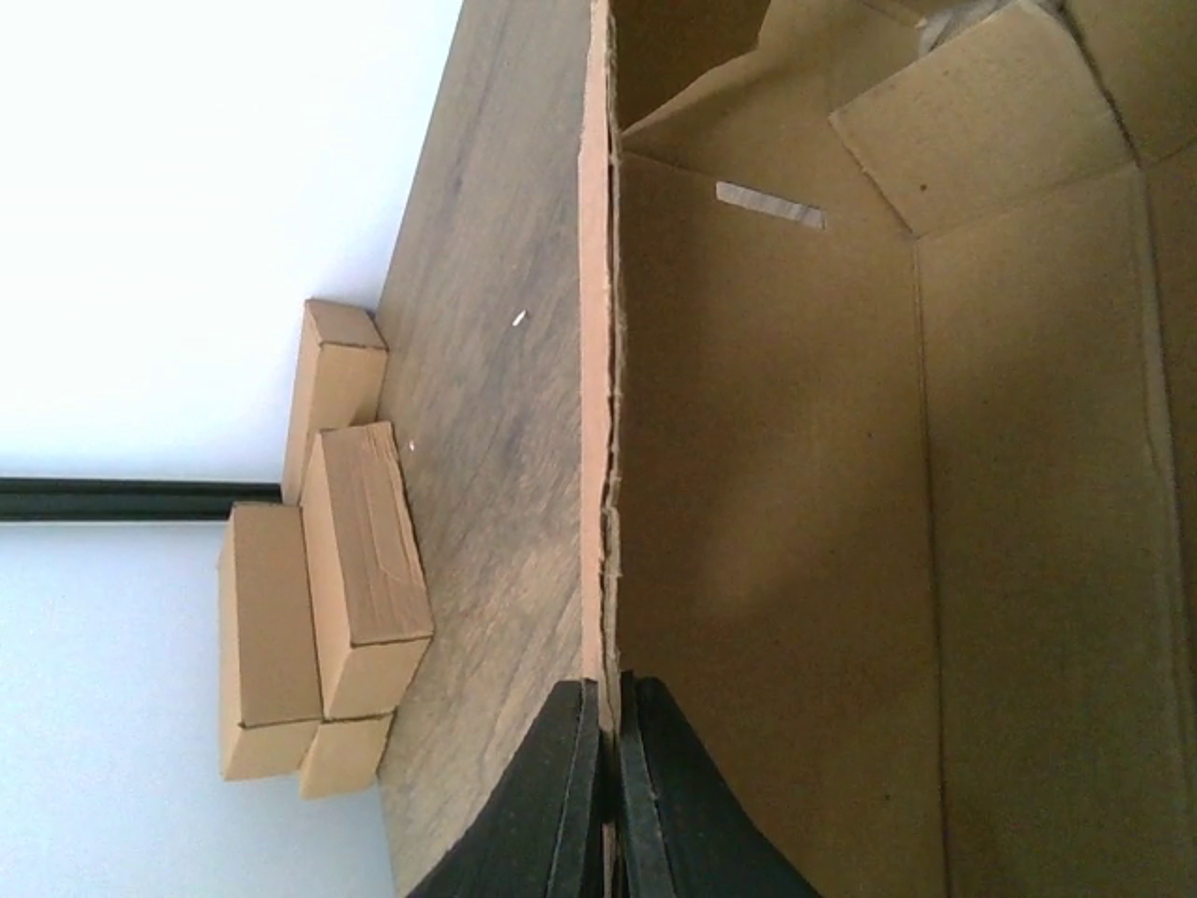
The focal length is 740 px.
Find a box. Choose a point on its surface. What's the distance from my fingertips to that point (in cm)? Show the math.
Where the fingertips would meet: pixel (610, 722), depth ≈ 9.5 cm
Box: pixel (268, 640), depth ≈ 50.9 cm
Forward = object depth − fingertip depth = 50.9 − 9.5 = 41.4 cm
Right of the fingertips ≈ -23.6 cm
Down from the fingertips ≈ 9.5 cm
Total distance = √(forward² + right² + down²) = √(41.4² + (-23.6)² + 9.5²) = 48.6 cm
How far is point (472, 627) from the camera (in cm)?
40.8
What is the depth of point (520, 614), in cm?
35.5
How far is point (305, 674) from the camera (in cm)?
50.4
